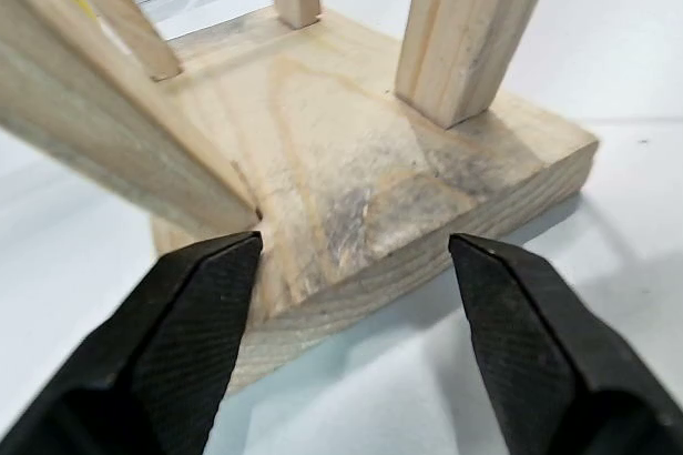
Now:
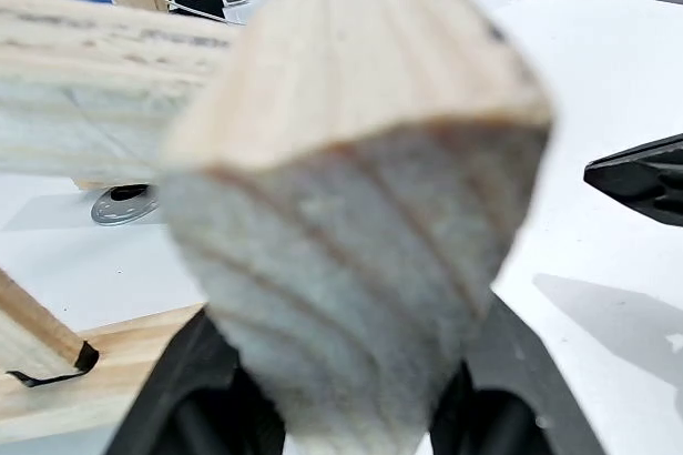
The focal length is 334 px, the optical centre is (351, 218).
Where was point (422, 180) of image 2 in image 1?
out of view
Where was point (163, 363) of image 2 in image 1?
on the gripper
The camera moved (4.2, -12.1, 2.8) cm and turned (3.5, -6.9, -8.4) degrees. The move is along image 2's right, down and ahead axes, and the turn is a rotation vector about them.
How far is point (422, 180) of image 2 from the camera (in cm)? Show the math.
Match in image 1: out of view, so can't triangulate
Depth by eye ≈ 4.2 cm
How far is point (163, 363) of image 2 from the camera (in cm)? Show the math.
Match in image 1: it moves with the camera, so can't triangulate
Depth by eye ≈ 5.8 cm
